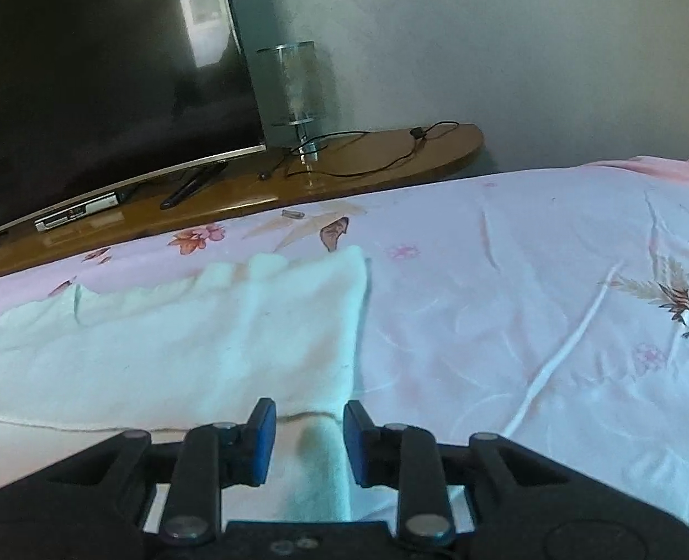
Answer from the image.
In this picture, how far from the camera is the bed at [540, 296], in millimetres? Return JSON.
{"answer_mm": 253}
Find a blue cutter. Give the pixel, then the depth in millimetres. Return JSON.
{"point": null, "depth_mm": null}
